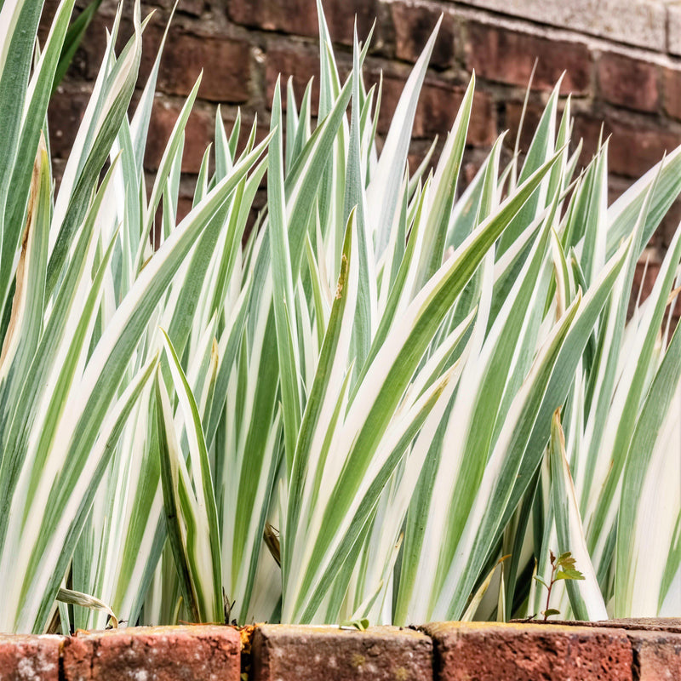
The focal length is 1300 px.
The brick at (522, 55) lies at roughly 167.7 centimeters from the camera.
